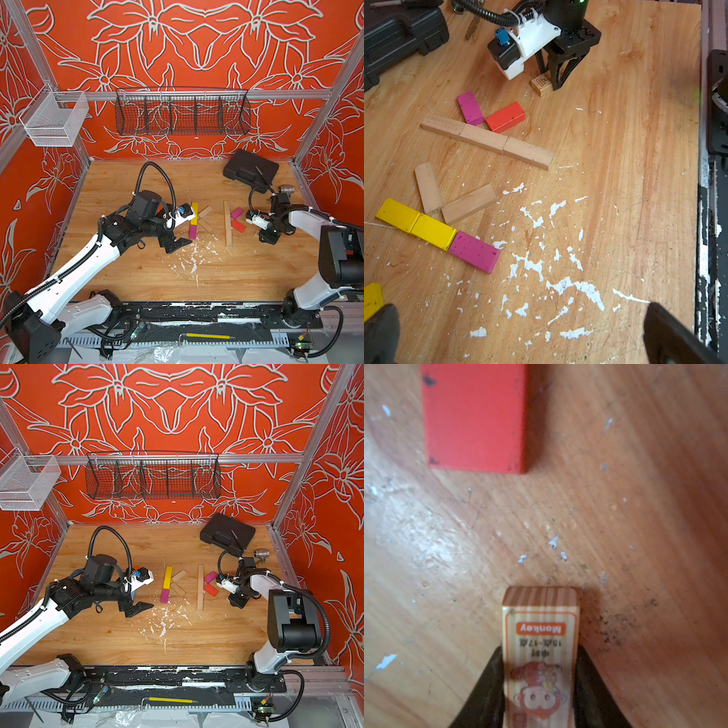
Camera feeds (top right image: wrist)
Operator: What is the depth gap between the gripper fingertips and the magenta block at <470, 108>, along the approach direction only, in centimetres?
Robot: 35.4 centimetres
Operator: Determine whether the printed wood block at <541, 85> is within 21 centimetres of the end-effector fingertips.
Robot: Nope
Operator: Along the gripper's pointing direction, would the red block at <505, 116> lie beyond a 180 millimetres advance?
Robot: Yep
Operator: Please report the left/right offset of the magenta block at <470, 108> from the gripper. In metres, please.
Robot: Left 0.083 metres
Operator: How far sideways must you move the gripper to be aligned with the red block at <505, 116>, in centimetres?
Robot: Left 2.4 centimetres
